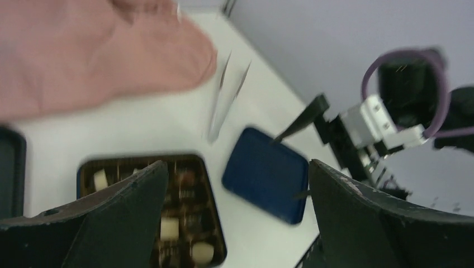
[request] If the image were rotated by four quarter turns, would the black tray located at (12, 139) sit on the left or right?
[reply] left
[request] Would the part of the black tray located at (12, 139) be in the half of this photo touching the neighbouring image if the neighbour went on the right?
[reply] no
